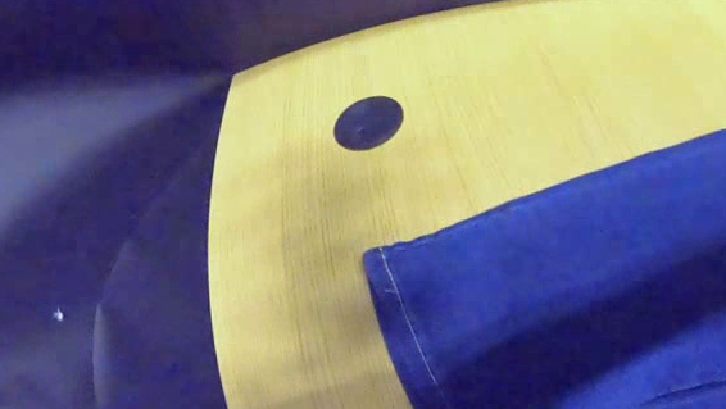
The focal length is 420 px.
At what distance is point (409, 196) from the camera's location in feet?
0.861

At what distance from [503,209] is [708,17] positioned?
32.8 cm

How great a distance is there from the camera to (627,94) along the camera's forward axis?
25.0 centimetres

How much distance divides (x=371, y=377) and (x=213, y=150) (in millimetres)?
268

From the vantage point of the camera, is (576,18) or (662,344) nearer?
(662,344)

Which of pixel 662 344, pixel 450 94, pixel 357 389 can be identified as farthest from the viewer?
pixel 450 94

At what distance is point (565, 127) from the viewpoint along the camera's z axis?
253 mm

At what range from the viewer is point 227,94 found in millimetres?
362

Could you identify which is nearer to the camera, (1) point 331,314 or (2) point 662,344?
(2) point 662,344

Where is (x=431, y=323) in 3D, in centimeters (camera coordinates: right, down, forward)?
(3.6, 7.5, 21.8)

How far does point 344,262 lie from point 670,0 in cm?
40.6

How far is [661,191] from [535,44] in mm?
175

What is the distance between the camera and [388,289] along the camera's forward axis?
0.236 meters

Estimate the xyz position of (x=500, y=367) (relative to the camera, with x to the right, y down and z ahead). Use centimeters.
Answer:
(6.8, 9.8, 19.2)

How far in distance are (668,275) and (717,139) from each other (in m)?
0.125

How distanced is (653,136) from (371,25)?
257mm

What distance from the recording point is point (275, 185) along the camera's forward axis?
30.1cm

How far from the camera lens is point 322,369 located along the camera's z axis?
0.230 meters

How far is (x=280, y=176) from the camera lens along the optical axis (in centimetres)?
30.4

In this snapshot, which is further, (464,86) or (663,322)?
(464,86)

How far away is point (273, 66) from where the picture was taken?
0.361 meters

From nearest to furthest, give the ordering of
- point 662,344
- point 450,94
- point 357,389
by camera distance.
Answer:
point 662,344
point 357,389
point 450,94

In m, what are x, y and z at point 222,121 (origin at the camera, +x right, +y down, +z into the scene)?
(-0.134, -0.084, 0.356)
